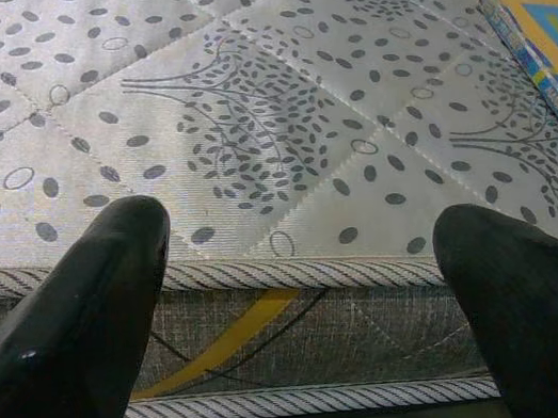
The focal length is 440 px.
1. Which has more distance from the camera: the surface at (469, 35) or the surface at (437, 385)? Answer in JSON.
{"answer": "surface at (469, 35)"}
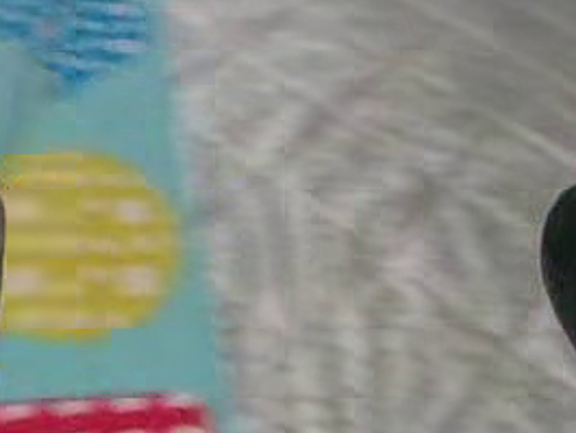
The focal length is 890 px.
2. Which has more distance from the camera: the surface at (270, 227) or the surface at (418, 105)? Answer in JSON.
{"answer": "surface at (418, 105)"}
